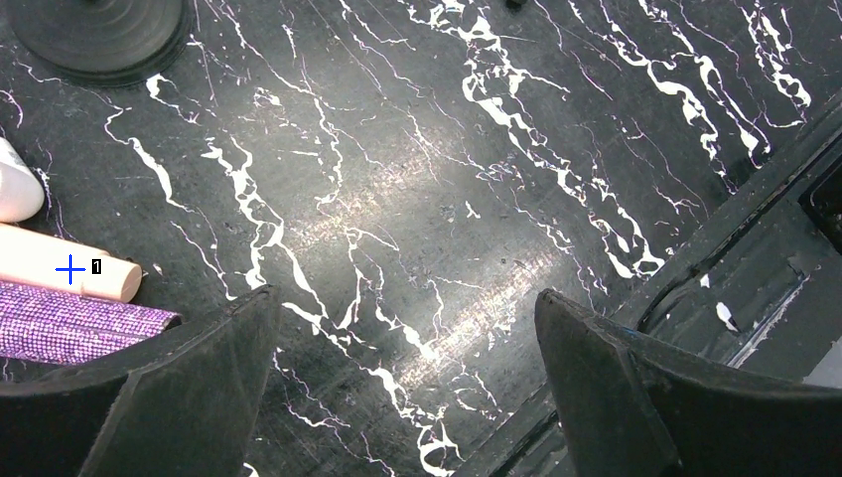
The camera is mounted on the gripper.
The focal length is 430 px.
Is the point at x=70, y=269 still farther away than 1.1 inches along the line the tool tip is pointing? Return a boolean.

true

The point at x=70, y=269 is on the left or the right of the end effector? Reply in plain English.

The side of the gripper that the point at x=70, y=269 is on is the left.

